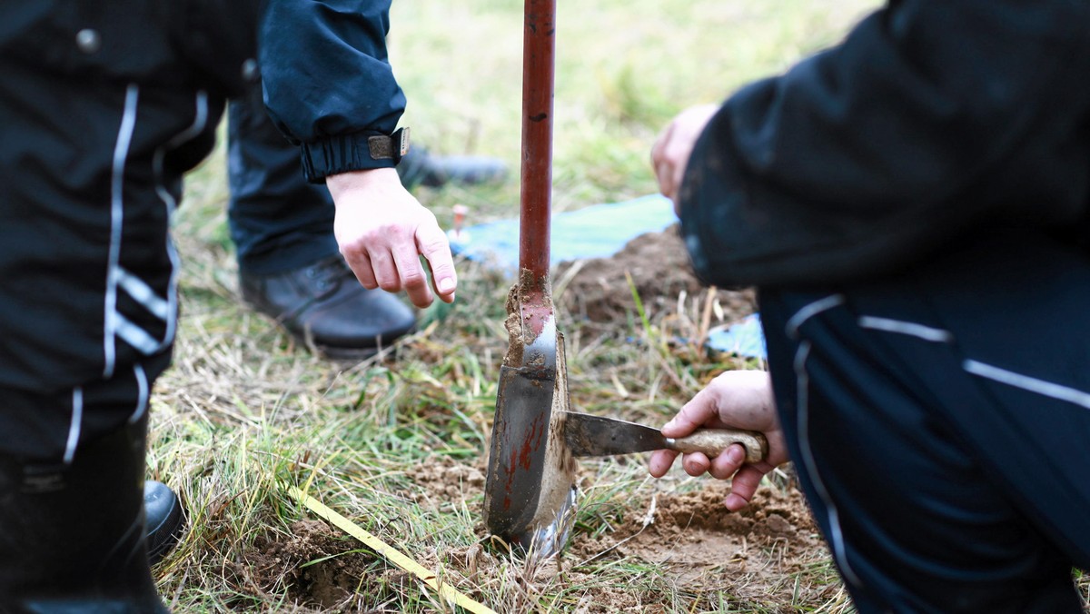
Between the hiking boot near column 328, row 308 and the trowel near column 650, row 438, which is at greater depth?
the hiking boot
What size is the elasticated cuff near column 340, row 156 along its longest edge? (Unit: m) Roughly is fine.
0.1 m
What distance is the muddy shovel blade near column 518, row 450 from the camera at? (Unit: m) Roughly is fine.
1.6 m
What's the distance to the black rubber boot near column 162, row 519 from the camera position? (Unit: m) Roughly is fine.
1.7 m
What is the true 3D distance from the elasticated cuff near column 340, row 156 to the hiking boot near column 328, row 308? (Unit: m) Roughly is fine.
0.7 m
